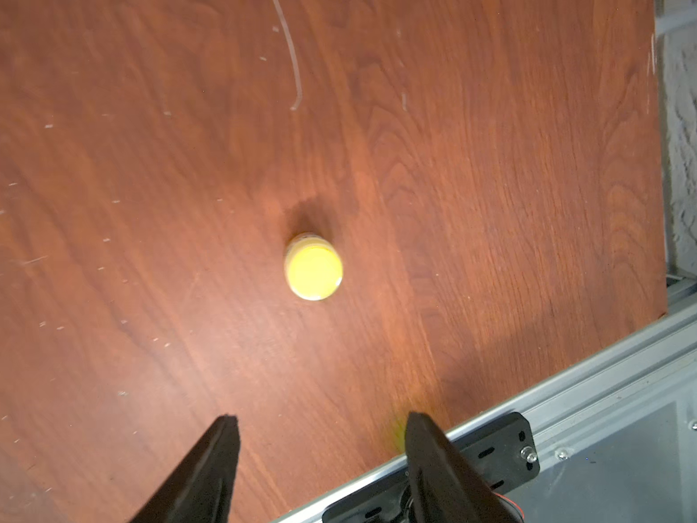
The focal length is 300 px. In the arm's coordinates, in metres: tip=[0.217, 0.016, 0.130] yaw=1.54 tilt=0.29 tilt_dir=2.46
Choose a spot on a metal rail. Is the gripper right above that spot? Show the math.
Metal rail: at (604, 371)
Where the gripper would land: (297, 299)
Offset right in the picture ≈ 0.287 m
Offset up in the picture ≈ -0.083 m
Picture right, in the arm's axes = (cos(yaw), sin(yaw)) = (cos(1.54), sin(1.54)) = (0.031, 1.000)
Picture up, in the arm's axes = (-sin(yaw), cos(yaw)) = (-1.000, 0.031)
Move = offset right × picture right + offset up × picture up = 0.287 × (0.031, 1.000) + (-0.083) × (-1.000, 0.031) = (0.092, 0.284) m
New position = tip + move = (0.217, 0.016) + (0.092, 0.284) = (0.309, 0.300) m
Distance to move = √(0.092² + 0.284²) = 0.299 m
Lined up (within 0.02 m)? 0.299 ≥ 0.02, so no
